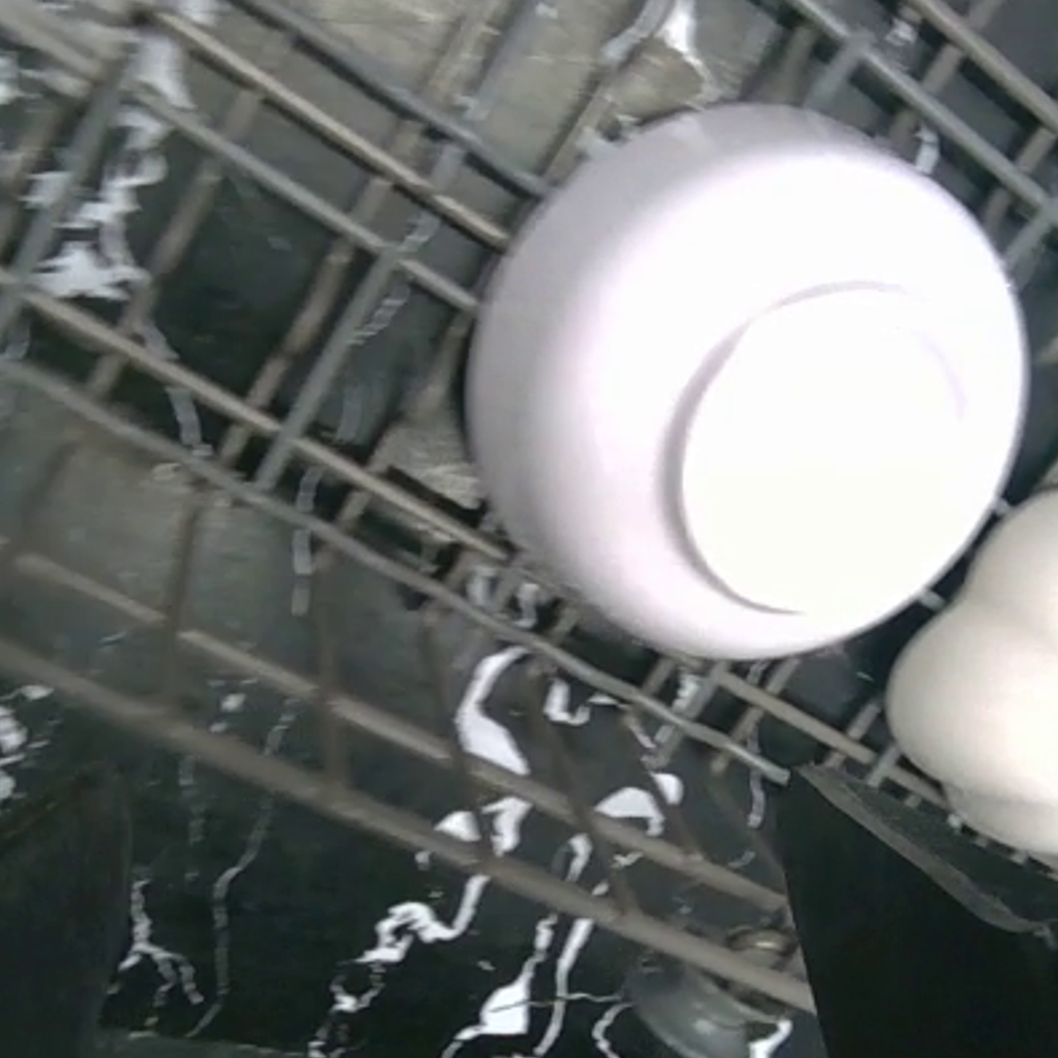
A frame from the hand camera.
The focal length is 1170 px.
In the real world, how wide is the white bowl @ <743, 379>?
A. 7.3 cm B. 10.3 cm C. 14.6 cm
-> B. 10.3 cm
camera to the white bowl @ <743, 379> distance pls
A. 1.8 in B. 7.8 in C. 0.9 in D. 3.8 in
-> B. 7.8 in
